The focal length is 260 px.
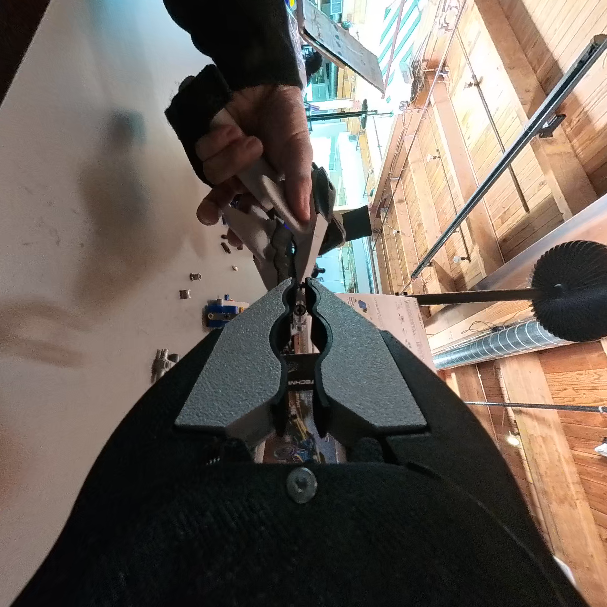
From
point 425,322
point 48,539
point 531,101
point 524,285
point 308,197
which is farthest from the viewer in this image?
point 425,322

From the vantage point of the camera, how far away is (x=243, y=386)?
0.073 m

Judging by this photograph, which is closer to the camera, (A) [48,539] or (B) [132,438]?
(B) [132,438]

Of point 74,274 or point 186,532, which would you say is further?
point 74,274

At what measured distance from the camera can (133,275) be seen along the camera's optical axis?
16.9 cm

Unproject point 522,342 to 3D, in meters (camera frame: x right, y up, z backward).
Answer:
(1.945, -0.341, -2.334)

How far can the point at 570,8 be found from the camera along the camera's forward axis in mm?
2502

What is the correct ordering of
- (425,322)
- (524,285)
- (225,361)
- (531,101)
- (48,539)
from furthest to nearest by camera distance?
(425,322) → (531,101) → (524,285) → (48,539) → (225,361)

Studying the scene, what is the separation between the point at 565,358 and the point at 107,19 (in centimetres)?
394.8

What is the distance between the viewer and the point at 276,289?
0.388 ft

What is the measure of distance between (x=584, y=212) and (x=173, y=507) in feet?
7.135

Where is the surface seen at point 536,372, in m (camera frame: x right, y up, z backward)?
(2.682, -0.794, -3.037)

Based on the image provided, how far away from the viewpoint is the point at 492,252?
360.3cm

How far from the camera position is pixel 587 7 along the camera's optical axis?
2362 mm

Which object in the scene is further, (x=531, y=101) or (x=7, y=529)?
(x=531, y=101)

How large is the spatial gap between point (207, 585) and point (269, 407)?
0.112 ft

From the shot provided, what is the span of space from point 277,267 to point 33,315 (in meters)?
0.125

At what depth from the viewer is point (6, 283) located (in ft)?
0.320

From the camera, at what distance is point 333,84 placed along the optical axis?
497.8 cm

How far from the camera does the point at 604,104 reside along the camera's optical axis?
7.461ft

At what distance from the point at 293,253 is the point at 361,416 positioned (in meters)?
0.136

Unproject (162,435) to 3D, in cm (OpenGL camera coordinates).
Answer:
(-3.3, -3.1, -6.1)

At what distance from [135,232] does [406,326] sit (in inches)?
29.90
